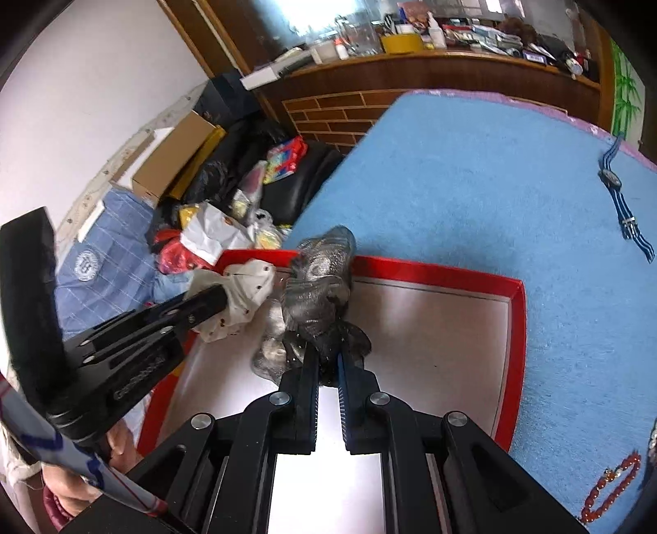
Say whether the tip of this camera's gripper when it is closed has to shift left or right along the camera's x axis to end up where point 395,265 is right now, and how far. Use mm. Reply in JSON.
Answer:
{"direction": "right", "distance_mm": 49}

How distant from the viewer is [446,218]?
0.21 meters

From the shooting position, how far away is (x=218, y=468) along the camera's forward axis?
0.06m

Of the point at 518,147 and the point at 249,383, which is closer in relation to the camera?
the point at 249,383

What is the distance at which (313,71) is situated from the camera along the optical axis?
599mm

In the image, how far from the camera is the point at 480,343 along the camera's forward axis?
0.14 metres

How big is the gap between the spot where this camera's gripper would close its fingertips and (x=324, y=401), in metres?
0.05

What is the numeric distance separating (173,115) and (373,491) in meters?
1.58

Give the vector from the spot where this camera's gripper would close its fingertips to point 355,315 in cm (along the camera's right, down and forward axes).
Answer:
(2.2, -1.3, 5.8)

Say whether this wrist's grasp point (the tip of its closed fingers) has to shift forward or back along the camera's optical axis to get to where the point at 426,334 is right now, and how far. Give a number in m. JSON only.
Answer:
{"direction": "forward", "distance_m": 0.029}

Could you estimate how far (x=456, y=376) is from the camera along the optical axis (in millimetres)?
136

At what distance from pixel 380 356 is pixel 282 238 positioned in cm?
69.3

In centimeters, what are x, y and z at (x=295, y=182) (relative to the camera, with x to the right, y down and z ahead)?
(-9.9, -34.0, 80.1)

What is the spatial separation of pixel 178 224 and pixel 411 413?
0.90m

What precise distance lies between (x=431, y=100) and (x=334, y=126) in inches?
20.29

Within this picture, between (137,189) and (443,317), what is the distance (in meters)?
0.93

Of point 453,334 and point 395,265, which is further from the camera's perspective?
point 395,265

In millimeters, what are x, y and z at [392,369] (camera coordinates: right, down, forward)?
(45, 56, 156)

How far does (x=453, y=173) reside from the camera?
0.24 metres

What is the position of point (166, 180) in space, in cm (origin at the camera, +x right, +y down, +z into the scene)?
(-52.0, -33.9, 66.2)

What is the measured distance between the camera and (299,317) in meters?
0.13

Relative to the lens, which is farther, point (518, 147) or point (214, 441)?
point (518, 147)

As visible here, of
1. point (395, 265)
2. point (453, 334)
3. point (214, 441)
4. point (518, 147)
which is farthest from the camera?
point (518, 147)

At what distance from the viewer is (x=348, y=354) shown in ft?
0.36

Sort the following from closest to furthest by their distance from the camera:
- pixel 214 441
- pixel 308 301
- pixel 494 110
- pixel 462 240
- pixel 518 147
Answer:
pixel 214 441 → pixel 308 301 → pixel 462 240 → pixel 518 147 → pixel 494 110

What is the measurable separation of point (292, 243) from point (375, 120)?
2.115ft

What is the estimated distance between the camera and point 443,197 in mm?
228
